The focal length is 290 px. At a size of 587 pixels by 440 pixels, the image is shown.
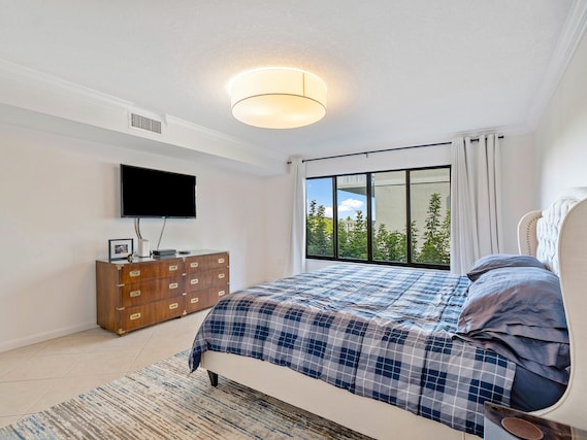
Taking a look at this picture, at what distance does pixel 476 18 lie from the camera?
183 cm

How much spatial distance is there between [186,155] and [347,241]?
301 cm

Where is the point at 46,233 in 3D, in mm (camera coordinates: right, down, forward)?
(-2645, 144, 3147)

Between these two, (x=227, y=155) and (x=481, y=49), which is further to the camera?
(x=227, y=155)

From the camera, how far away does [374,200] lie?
5011mm

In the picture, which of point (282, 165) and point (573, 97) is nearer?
point (573, 97)

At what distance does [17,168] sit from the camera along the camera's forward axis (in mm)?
2945

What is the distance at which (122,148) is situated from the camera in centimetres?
372

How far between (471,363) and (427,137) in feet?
12.3

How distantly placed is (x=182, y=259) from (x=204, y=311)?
880 millimetres

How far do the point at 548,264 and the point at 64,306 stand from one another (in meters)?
4.53

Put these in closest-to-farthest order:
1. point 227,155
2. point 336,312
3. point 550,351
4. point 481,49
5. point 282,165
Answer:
1. point 550,351
2. point 336,312
3. point 481,49
4. point 227,155
5. point 282,165

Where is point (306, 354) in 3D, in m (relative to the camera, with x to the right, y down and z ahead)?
(0.08, 0.80, 1.75)

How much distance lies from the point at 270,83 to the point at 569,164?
95.8 inches

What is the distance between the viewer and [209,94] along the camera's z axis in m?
2.85

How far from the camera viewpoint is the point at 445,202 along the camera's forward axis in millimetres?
4470

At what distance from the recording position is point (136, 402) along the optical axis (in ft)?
6.65

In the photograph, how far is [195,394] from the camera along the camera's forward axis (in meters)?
2.14

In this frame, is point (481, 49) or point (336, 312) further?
point (481, 49)

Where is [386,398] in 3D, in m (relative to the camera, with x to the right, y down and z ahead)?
(0.46, 0.89, 1.46)

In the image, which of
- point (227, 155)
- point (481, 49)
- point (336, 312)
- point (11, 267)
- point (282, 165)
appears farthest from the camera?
point (282, 165)

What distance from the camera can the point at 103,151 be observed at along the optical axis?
356 cm

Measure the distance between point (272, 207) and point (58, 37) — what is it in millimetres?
4269
